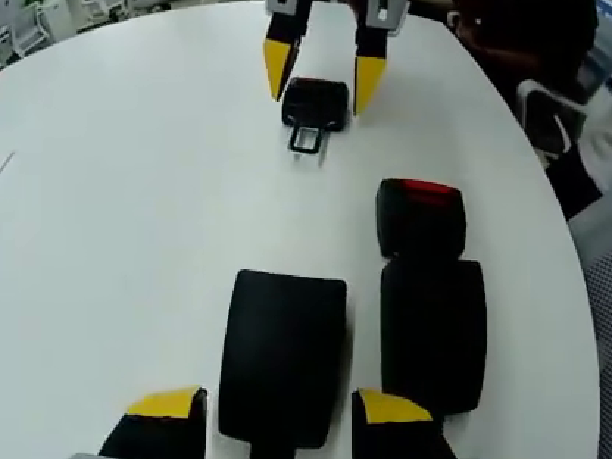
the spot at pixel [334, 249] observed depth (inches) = 7
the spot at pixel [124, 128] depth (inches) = 9
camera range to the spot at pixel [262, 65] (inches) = 12
